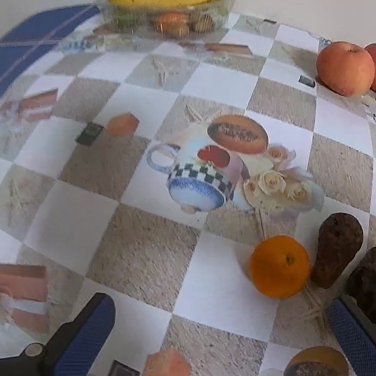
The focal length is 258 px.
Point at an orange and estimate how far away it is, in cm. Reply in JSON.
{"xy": [279, 265], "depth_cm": 14.5}
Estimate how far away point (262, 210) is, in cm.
19.1
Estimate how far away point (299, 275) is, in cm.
14.6
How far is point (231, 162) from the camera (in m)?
0.20
